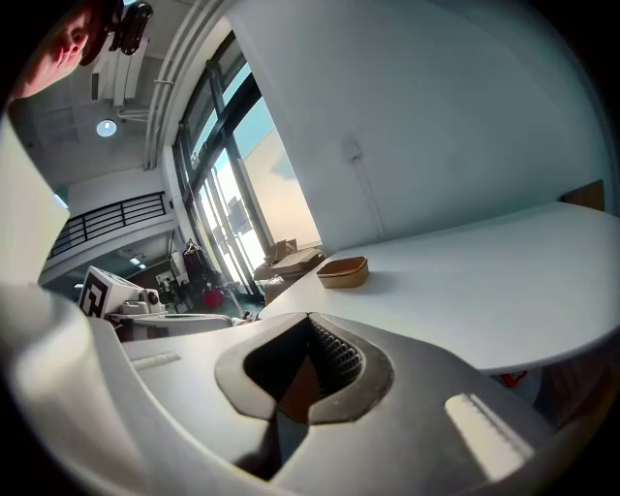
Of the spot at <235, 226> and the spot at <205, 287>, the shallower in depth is the spot at <235, 226>.
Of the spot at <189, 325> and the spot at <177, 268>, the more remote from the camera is the spot at <177, 268>.
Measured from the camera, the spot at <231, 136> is 5.1 feet away.
